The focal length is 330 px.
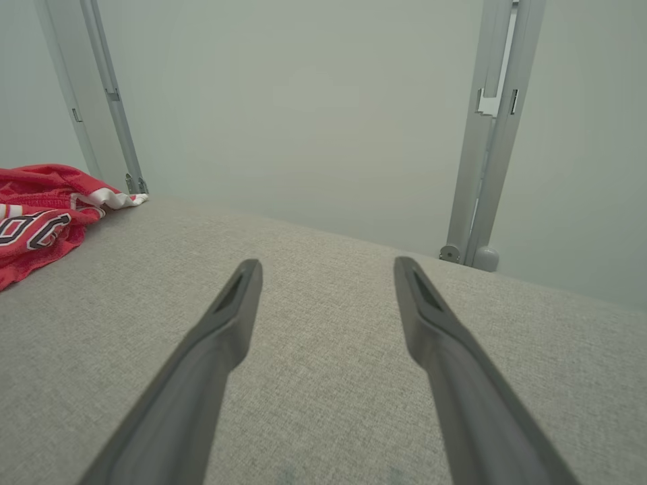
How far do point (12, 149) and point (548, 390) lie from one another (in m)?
1.140

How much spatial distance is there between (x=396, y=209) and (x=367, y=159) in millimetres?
110

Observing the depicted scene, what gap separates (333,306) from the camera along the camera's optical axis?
0.254 m

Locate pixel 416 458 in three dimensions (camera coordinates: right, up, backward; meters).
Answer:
(0.043, -0.101, -0.154)

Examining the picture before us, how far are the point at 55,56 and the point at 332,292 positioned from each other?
1.043 metres

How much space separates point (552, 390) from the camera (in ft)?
0.615

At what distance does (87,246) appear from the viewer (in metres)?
0.353

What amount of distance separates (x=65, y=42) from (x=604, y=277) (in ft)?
4.311

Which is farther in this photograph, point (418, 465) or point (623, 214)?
point (623, 214)

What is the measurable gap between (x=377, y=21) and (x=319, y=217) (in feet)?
1.278

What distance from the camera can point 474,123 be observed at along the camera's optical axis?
523 mm

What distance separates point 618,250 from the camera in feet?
1.639

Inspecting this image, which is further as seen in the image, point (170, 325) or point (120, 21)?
point (120, 21)

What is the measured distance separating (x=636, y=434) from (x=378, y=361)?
134mm

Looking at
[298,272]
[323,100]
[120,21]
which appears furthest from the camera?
[120,21]

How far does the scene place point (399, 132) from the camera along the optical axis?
1.914ft

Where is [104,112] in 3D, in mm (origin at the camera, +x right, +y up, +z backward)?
(-648, 386, -948)

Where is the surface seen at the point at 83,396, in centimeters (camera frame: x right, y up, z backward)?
(-14.0, -9.0, -18.5)

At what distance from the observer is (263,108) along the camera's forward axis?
0.712 metres

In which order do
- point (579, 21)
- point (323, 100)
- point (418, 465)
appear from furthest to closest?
point (323, 100) > point (579, 21) > point (418, 465)

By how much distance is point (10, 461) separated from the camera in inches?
6.02

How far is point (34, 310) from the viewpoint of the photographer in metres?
0.256
